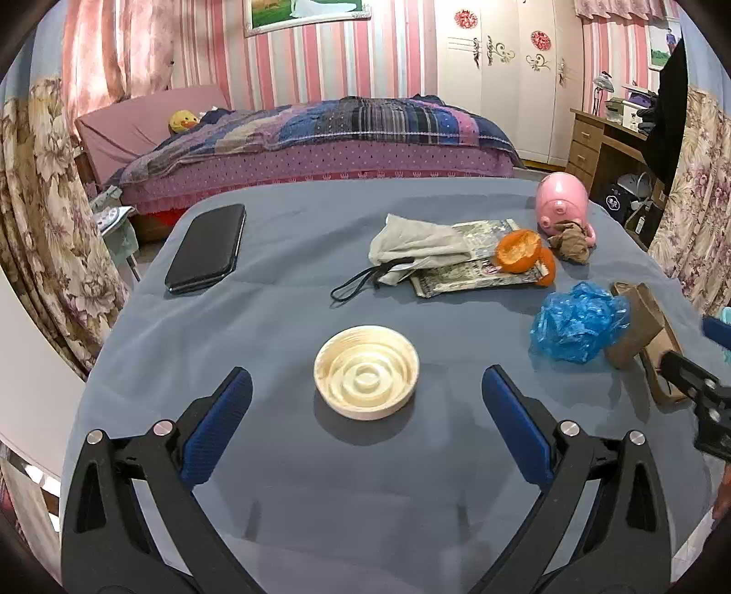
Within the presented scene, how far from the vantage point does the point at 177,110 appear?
5.390 ft

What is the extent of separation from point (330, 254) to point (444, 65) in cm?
247.0

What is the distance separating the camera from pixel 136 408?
14.3 centimetres

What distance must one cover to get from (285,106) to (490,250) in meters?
2.839

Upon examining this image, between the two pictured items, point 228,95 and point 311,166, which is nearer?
point 311,166

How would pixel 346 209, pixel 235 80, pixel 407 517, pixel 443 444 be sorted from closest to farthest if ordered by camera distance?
pixel 407 517 → pixel 443 444 → pixel 346 209 → pixel 235 80

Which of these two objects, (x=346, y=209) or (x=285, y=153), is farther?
(x=285, y=153)

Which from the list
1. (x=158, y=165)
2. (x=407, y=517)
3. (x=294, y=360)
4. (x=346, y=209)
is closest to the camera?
(x=407, y=517)

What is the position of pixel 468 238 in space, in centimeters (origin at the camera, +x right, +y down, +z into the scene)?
(10.3, -5.2, 26.5)

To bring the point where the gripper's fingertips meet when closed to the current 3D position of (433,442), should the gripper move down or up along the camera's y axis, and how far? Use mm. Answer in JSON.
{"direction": "down", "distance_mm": 49}

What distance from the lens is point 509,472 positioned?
0.381 ft

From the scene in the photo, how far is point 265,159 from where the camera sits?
41.78 inches

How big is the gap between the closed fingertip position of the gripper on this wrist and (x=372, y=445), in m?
0.050

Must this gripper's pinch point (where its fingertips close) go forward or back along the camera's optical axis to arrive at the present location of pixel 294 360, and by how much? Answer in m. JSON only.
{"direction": "forward", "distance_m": 0.051}

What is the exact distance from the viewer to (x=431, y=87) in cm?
227.5

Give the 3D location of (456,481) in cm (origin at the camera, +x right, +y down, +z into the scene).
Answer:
(4.8, 10.0, 11.8)

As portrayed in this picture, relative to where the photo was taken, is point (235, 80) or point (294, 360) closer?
point (294, 360)

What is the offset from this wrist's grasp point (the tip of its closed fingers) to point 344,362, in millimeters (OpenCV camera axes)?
(-13, 10, 41)

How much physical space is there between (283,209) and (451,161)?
0.949 m

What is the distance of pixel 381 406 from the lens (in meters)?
0.142

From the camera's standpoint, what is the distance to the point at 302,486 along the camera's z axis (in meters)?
0.119

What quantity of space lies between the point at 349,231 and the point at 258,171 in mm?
1025

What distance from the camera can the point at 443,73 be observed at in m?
1.793

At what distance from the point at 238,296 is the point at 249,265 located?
0.125 ft

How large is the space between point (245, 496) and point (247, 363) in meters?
0.093

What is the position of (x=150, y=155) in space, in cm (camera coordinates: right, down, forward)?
(-127.1, -79.9, 116.0)

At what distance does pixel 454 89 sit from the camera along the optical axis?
1883 mm
